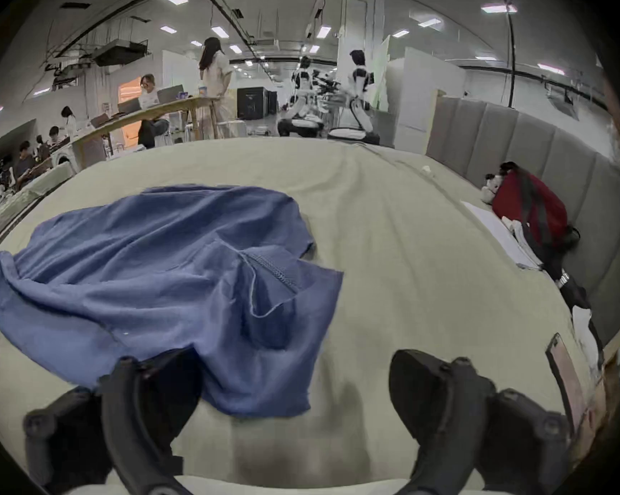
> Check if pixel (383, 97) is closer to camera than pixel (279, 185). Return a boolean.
false
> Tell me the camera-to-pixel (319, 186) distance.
About 36.5 cm from the camera.
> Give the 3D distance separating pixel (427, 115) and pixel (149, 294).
Roughly 334.6 cm in a straight line.
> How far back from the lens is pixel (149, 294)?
Approximately 13.2 cm.
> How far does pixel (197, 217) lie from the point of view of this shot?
That's 20.9 cm.
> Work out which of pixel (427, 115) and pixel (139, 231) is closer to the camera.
Pixel (139, 231), by the look of it.
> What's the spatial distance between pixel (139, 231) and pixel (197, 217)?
Estimated: 8.5 cm.
